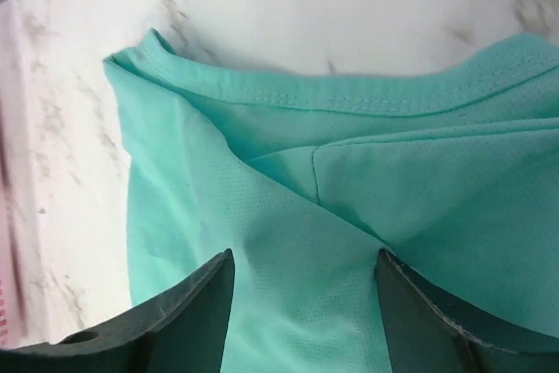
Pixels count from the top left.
Operator: how far is the hand from the teal cloth at [483, 169] at the finger tips
Give it in cm. Round it. Say it as you would aloud.
Robot: Seven centimetres
